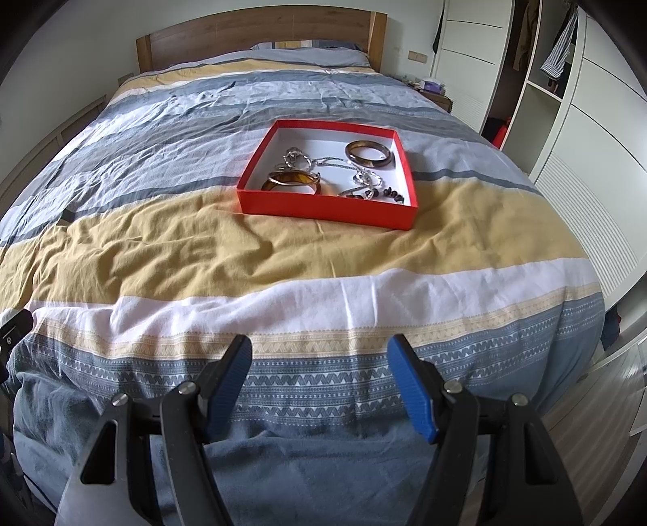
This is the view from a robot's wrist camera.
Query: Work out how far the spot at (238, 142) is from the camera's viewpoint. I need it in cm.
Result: approximately 39 cm
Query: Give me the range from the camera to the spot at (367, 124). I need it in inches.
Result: approximately 18 in
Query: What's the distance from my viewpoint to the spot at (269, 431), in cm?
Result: approximately 15 cm
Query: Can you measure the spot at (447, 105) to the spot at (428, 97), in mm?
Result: approximately 156 mm
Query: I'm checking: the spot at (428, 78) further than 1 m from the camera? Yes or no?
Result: yes
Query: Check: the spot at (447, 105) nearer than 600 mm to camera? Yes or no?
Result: no
